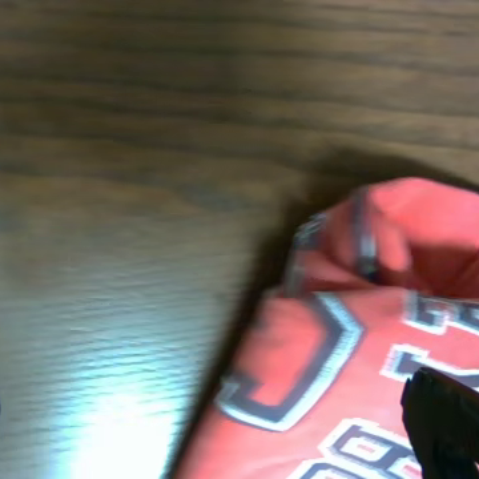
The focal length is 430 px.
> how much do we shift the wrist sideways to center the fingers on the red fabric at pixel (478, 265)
12.0 centimetres right
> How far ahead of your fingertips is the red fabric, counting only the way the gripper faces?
9.1 centimetres
